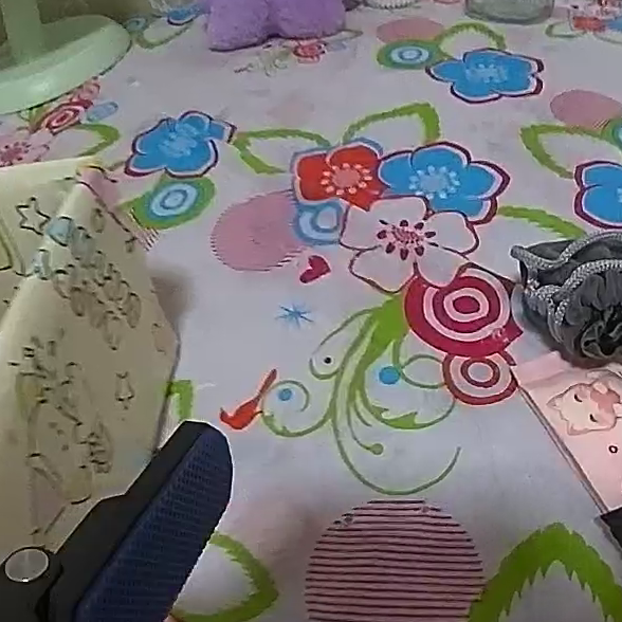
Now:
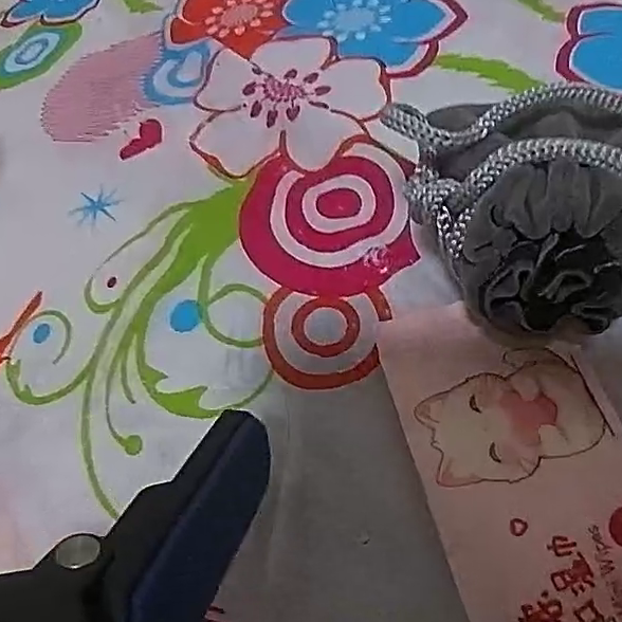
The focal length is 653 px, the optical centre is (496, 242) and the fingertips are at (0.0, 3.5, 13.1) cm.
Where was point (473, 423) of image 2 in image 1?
[579, 406]
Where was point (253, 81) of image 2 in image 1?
[383, 229]
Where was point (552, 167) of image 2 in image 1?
[607, 275]
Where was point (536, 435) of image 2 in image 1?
[611, 408]
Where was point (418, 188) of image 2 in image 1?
[533, 291]
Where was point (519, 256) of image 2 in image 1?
[596, 319]
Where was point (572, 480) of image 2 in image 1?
out of view
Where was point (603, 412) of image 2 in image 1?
out of view
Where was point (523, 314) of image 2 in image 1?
[600, 348]
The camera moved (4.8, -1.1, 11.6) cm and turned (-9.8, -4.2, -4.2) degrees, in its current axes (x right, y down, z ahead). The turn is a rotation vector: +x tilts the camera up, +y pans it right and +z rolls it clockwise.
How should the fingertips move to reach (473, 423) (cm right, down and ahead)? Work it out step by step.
Match in image 1: (579, 406)
Lens distortion: small
With the camera's turn undone = (579, 406) rotated by (9.8, 4.2, 4.2) degrees = (617, 300)
Parallax in x = 617 - 473 = 144 px
Pixels from centre = 617 - 496 = 121 px
Depth = (focal length · move right - pixels from centre · move ahead) / parallax = (653 · 4.8 - 121 · 11.6) / 144 = (3134.4 - 1403.6) / 144 = 1730.8 / 144 = 12.0 cm
Right of the camera = (x - centre x) · depth / focal length = (473 - 496) · 12.0 / 653 = -0.4 cm
Down from the camera = (y - centre y) · depth / focal length = (423 - 242) · 12.0 / 653 = 3.3 cm
Offset = (right, down, depth) - fingertips = (-0.4, 3.3, 12.0) - (0.0, 3.5, 13.1) = (-0.4, -0.2, -1.1) cm
Would the fingertips close on that exact spot? yes
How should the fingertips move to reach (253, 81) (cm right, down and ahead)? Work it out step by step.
Match in image 1: (383, 229)
Lens distortion: too large to triangulate
Depth by eye ≈ 20.0 cm
Right of the camera ≈ -8.0 cm
Down from the camera ≈ -5.3 cm
Offset = (right, down, depth) - fingertips = (-8.0, -5.3, 20.0) - (0.0, 3.5, 13.1) = (-8.0, -8.8, 6.9) cm
Would the fingertips close on that exact spot? no
